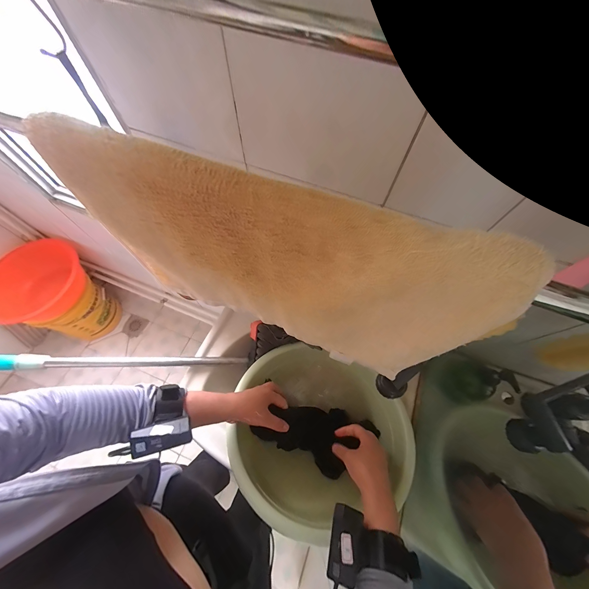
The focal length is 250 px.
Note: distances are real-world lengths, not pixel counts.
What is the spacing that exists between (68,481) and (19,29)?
0.41 meters

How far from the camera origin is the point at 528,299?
5.11 inches

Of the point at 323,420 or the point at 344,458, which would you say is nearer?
the point at 344,458

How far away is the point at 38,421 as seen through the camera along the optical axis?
0.867 ft

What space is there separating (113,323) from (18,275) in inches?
16.73

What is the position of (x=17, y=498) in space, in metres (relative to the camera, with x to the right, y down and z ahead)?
(-0.182, 0.134, 0.167)

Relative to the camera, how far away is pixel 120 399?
332 millimetres

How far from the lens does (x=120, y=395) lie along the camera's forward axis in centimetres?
33.4

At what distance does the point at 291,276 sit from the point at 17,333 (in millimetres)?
1545

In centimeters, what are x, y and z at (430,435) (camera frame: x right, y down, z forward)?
(27.9, 29.0, 51.9)

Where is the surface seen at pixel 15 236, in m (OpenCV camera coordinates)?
(-1.177, -0.245, 1.070)

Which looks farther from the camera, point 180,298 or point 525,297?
point 180,298

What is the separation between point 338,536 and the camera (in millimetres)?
303

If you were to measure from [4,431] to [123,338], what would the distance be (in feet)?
4.48

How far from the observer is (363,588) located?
11.17 inches

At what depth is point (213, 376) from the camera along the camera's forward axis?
59.8 cm

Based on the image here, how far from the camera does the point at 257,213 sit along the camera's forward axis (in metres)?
0.16

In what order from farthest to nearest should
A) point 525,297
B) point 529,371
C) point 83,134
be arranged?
point 529,371, point 83,134, point 525,297

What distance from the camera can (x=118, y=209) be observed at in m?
0.22

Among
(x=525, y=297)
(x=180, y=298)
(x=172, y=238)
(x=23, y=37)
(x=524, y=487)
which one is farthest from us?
(x=180, y=298)

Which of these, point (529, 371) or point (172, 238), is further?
point (529, 371)

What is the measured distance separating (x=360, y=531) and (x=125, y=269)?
141.2 cm

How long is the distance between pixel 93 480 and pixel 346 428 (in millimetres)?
392
